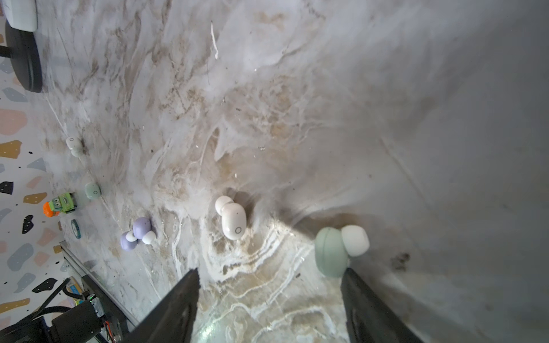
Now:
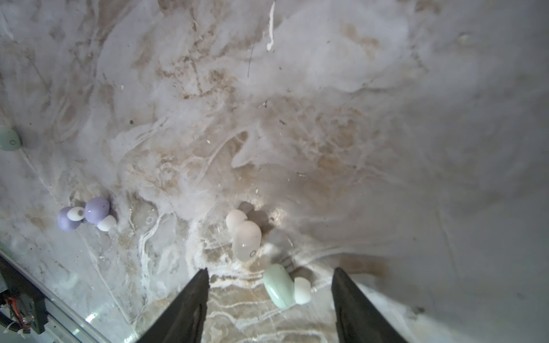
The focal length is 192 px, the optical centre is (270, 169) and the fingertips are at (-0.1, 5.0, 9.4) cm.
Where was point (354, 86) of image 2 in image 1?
[277, 57]
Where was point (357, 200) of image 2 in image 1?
[309, 155]
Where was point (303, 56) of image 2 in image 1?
[238, 52]
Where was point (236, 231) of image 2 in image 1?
[223, 212]
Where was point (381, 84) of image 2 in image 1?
[295, 45]
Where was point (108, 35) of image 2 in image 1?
[131, 95]
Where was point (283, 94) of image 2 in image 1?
[233, 87]
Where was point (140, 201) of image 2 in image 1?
[167, 212]
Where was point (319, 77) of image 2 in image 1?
[252, 62]
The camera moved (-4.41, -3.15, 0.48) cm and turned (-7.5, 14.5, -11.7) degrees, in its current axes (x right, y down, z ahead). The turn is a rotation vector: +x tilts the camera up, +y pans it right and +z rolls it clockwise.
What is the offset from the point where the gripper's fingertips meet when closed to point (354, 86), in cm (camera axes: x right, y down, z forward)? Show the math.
In image 1: (277, 57)
Lens distortion: small
With the camera's turn undone = (277, 57) rotated by (7.5, -14.5, 11.7) degrees = (254, 18)
Parallax in x = 254 - 354 = -100 px
Pixels from centre = 254 - 270 = -16 px
Depth = (focal length * move right - pixels from centre * move ahead) / parallax = (192 * (-4.41) - (-16) * 0.48) / (-100) = (-846.72 - (-7.68)) / (-100) = -839.04 / (-100) = 8.4 cm
Right of the camera ~ 3.7 cm
Down from the camera ~ -3.4 cm
From the fingertips = (right, down, depth) - fingertips = (3.7, -3.4, 8.4) - (-0.1, 5.0, 9.4) = (3.8, -8.4, -1.0) cm
Between the fingers? no
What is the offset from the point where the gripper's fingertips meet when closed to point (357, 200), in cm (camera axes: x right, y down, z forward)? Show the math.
In image 1: (309, 155)
Lens distortion: small
With the camera's turn undone = (309, 155) rotated by (7.5, -14.5, 11.7) degrees = (265, 133)
Parallax in x = 265 - 357 = -92 px
Pixels from centre = 265 - 270 = -5 px
Depth = (focal length * move right - pixels from centre * move ahead) / parallax = (192 * (-4.41) - (-5) * 0.48) / (-92) = (-846.72 - (-2.4)) / (-92) = -844.32 / (-92) = 9.2 cm
Right of the camera = (x - centre x) * depth / focal length = (357 - 270) * 9.2 / 192 = 4.2 cm
Down from the camera = (y - centre y) * depth / focal length = (200 - 169) * 9.2 / 192 = 1.5 cm
From the fingertips = (right, down, depth) - fingertips = (4.2, 1.5, 9.2) - (-0.1, 5.0, 9.4) = (4.3, -3.5, -0.2) cm
Between the fingers? no
